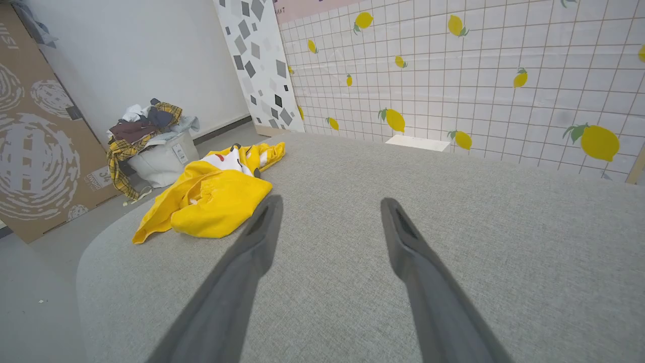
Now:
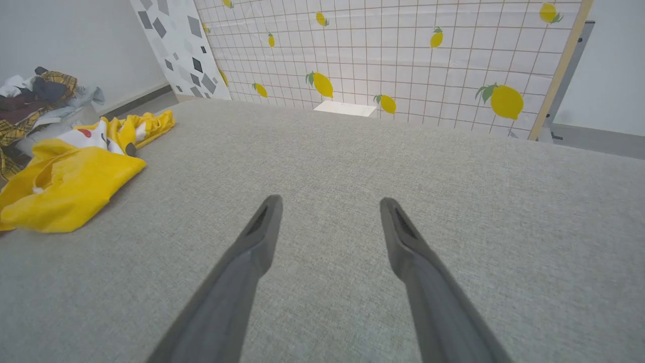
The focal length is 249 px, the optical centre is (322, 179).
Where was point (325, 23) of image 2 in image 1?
[404, 65]
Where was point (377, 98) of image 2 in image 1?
[451, 133]
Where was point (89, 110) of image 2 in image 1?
[187, 135]
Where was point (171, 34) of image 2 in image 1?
[259, 74]
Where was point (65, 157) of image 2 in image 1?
[211, 176]
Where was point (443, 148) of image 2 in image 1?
[552, 190]
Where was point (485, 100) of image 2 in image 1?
[574, 139]
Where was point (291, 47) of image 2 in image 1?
[367, 86]
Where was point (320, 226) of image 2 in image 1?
[445, 253]
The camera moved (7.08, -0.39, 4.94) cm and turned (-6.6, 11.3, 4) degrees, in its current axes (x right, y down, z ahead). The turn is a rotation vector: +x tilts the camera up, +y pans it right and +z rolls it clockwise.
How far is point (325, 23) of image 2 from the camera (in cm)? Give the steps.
Same point in image 1: (404, 65)
Lens distortion: small
Corrected for the turn = (404, 65) rotated by (6.6, -11.3, -4) degrees = (346, 30)
Parallax in x = 346 - 325 = 21 px
Pixels from centre = 346 - 322 = 24 px
Depth = (focal length × move right - pixels from centre × move ahead) / parallax = (249 × 7.08 - 24 × 4.94) / 21 = (1762.92 - 118.56) / 21 = 1644.36 / 21 = 78.3 cm
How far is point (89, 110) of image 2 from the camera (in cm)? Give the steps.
Same point in image 1: (187, 135)
Lens distortion: too large to triangulate
Depth by eye ≈ 118.5 cm
